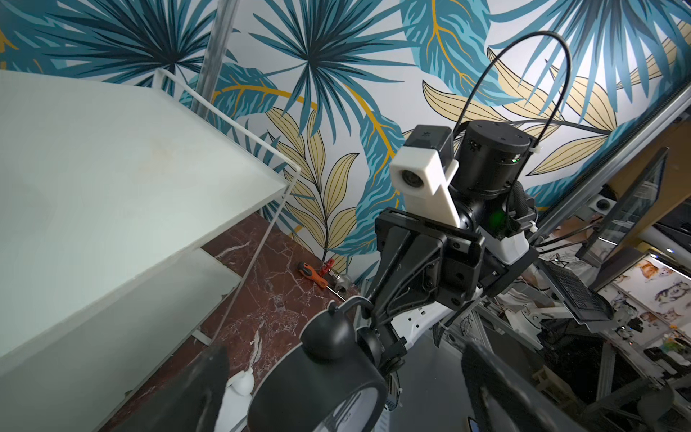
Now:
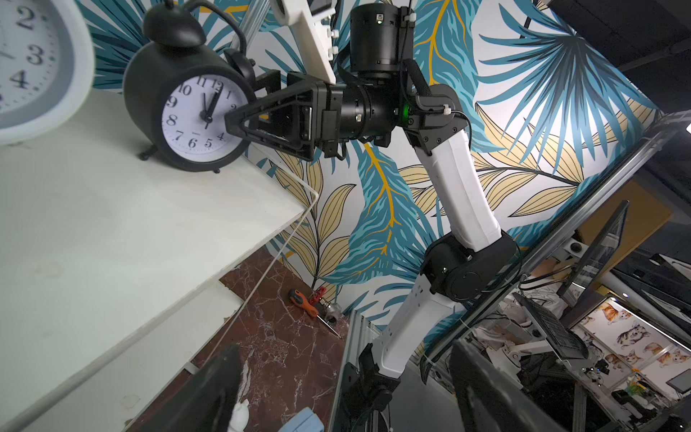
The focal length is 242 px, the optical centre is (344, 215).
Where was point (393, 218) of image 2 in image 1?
hidden
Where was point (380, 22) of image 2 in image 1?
moved
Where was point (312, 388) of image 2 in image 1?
hidden
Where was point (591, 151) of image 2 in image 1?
[628, 92]
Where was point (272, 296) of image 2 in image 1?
[282, 270]
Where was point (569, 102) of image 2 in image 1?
[602, 34]
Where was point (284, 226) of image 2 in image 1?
[260, 204]
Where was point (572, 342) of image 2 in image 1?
[594, 304]
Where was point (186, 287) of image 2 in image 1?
[122, 277]
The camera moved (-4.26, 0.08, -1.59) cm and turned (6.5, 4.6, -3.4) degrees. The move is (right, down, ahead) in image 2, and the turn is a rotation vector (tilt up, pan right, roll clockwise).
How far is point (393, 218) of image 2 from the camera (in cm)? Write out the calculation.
Same point in image 1: hidden, so can't triangulate
Depth ~ 75.0 cm
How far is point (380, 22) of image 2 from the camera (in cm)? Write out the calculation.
Same point in image 1: it moved, so can't triangulate
Depth ~ 25.4 cm
